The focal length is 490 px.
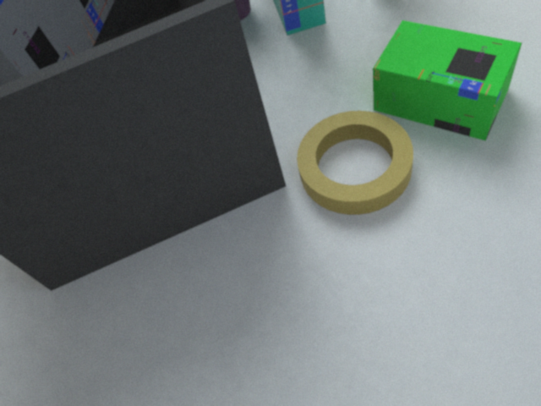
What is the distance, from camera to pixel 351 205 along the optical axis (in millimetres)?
466

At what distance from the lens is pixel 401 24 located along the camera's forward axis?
0.521 meters

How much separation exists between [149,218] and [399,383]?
0.264 meters

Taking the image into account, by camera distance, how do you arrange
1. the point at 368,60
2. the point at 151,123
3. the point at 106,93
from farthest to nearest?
the point at 368,60 → the point at 151,123 → the point at 106,93

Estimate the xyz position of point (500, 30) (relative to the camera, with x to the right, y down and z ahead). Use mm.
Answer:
(268, -201, 576)

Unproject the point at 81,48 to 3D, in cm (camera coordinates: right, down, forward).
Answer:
(-16.7, -13.6, 43.6)

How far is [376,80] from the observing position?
1.659ft

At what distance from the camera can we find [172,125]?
39.3cm

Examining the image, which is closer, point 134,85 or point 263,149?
point 134,85

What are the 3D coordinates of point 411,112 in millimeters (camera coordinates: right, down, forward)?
(147, -95, 516)

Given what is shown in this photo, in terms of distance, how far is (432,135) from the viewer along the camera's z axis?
512 millimetres

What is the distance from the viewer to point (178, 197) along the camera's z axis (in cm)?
46.2

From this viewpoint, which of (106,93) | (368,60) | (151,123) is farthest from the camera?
(368,60)

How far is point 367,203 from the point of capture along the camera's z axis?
1.515 ft

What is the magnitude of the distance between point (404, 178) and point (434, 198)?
38 millimetres

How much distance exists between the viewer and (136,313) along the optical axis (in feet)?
1.525

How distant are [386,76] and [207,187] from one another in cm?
21.0

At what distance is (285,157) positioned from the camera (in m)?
0.533

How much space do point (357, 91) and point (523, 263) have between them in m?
0.257

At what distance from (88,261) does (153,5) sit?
402 millimetres

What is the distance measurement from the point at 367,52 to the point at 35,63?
1.235 ft

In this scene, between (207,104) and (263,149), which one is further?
(263,149)
